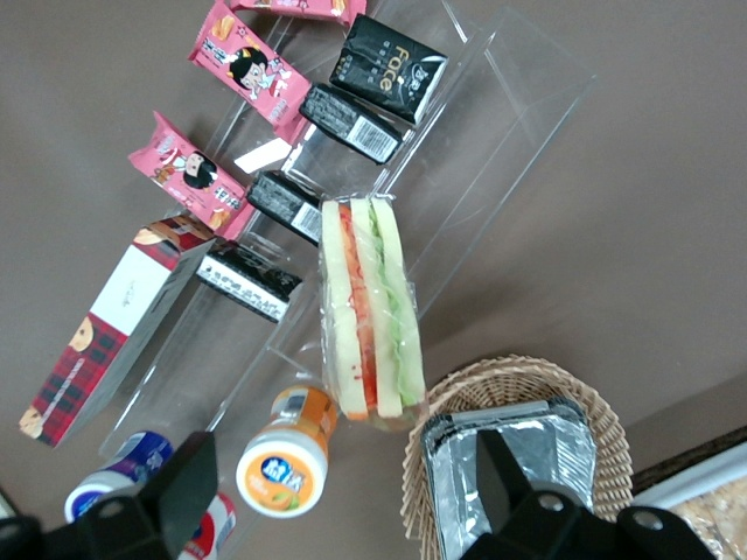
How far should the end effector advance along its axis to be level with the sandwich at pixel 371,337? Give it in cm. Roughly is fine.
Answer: The fingertips would draw even with the sandwich at pixel 371,337 after a forward move of 10 centimetres.
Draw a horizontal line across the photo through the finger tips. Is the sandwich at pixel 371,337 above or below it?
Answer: The sandwich at pixel 371,337 appears above the finger tips in the photo.
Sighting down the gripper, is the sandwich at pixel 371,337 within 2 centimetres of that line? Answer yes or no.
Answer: Yes.
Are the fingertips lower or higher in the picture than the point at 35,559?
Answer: In the picture, the fingertips appear higher than the point at 35,559.
